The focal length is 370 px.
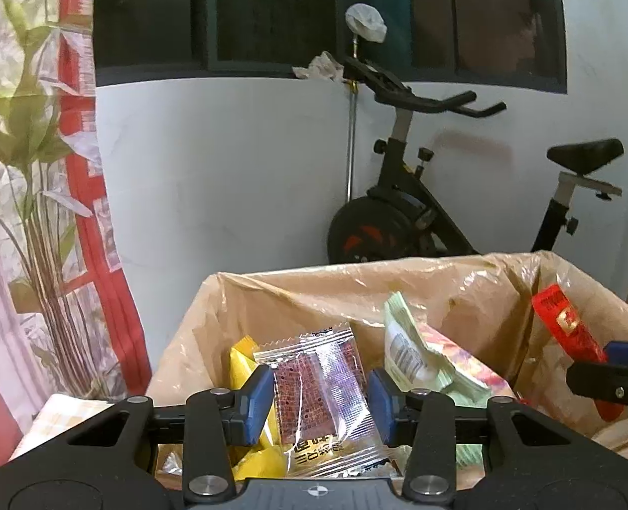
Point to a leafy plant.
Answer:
(26, 147)

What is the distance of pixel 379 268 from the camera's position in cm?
29.5

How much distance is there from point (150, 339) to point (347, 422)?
1.099 meters

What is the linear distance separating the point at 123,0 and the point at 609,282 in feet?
6.133

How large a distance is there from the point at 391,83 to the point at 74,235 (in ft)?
3.557

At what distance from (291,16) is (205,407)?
1.712 meters

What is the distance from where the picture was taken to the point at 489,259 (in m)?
0.298

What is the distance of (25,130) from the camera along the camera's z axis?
0.410 m

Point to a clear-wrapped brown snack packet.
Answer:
[315,373]

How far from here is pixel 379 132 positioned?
157.0cm

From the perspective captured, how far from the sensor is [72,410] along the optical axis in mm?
409

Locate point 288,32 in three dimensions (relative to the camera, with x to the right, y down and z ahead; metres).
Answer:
(-0.109, -0.959, 1.412)

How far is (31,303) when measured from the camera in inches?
17.36

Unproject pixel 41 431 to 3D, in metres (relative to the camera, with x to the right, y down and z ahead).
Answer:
(-0.368, 0.227, 0.362)

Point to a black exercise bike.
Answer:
(427,207)

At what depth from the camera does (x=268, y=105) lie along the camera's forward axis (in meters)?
1.274

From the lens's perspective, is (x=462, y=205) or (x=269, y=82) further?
(x=462, y=205)

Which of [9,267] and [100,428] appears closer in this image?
[100,428]

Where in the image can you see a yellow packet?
(242, 368)

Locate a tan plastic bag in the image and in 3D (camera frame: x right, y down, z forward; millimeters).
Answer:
(307, 292), at (-5, 29, 290)

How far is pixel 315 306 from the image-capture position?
28.6 cm

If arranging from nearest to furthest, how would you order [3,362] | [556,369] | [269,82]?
1. [556,369]
2. [3,362]
3. [269,82]
